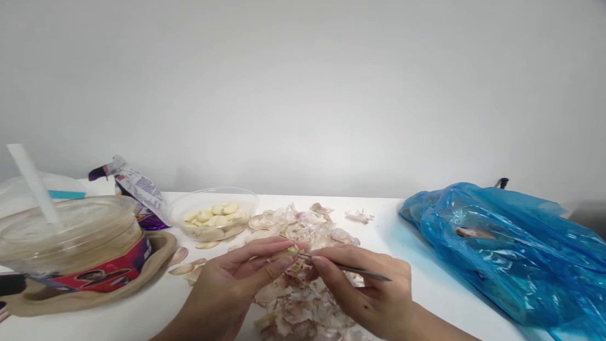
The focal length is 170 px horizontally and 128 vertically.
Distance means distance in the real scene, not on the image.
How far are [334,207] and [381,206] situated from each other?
5.30 inches

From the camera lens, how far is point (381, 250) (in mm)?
292

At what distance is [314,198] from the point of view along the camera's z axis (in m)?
0.453

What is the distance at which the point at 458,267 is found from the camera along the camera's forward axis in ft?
0.768

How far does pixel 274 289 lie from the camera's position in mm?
212

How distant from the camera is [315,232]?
0.299 m

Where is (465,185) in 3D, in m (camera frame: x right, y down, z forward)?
(0.364, 0.046, 0.357)

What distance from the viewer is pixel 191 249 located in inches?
10.91

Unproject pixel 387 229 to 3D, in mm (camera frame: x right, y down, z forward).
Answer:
(179, 169, 347)

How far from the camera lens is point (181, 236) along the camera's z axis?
30.0 cm

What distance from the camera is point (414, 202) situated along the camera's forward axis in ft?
1.200

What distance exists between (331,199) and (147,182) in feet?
1.269

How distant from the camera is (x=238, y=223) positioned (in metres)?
0.282

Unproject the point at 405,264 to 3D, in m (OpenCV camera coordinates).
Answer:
(0.086, 0.106, 0.134)
